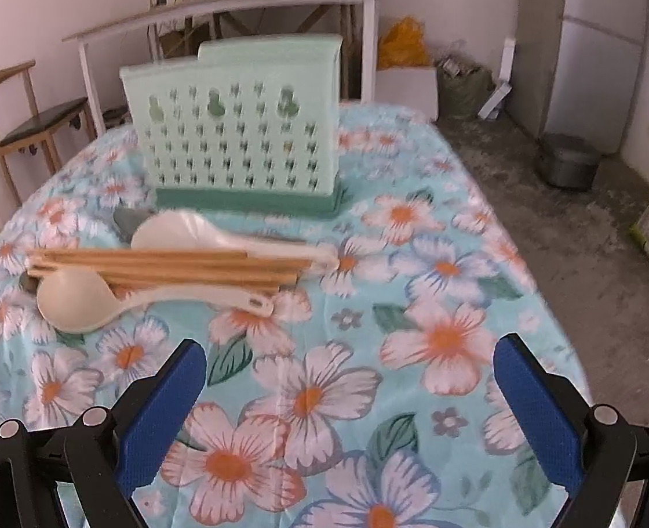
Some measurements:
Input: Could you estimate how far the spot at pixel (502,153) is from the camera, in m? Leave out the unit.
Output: 1.553
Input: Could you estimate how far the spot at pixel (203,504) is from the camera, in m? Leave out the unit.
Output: 0.132
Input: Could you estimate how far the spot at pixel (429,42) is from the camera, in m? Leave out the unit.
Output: 1.800
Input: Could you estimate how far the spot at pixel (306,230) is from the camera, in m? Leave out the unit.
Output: 0.288
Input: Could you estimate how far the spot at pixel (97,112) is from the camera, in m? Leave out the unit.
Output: 1.151
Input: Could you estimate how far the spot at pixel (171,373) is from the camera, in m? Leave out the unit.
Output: 0.087
